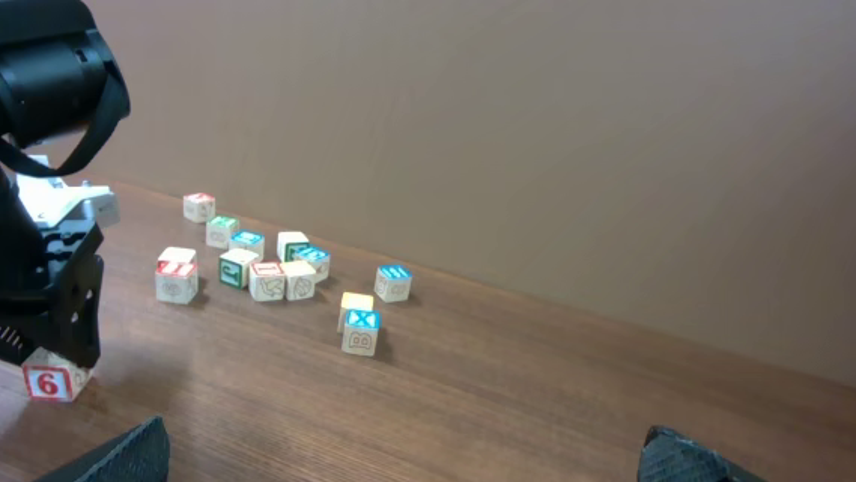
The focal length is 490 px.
The white digit cube at (56, 378) lies ahead of the gripper tips, along the gripper axis, by 0.192 m.
Compared with the jaws, the white digit cube at (56, 378) is off to the left.
